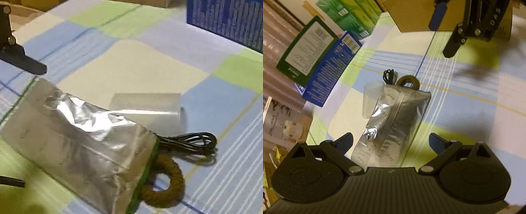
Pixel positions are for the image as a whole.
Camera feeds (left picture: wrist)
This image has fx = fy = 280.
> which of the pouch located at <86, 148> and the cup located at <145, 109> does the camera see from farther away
cup
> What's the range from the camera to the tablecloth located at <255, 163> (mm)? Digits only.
266
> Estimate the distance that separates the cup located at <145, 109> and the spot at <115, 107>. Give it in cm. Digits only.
3.1
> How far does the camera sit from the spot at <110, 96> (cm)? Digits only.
35.2
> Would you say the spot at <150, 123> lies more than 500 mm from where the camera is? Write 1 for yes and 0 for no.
0
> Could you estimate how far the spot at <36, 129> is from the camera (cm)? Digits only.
27.4
